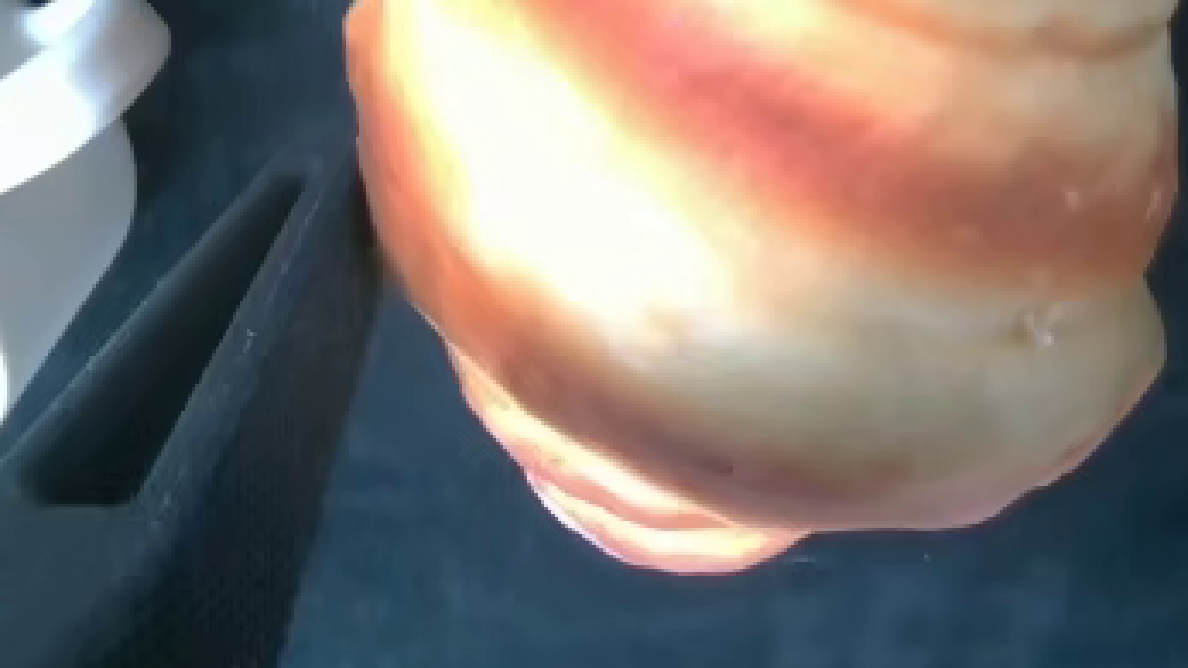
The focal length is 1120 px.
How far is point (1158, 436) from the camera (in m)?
0.168
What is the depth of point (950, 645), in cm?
20.4
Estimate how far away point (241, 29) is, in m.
0.124
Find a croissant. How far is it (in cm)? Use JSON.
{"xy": [758, 63], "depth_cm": 8.1}
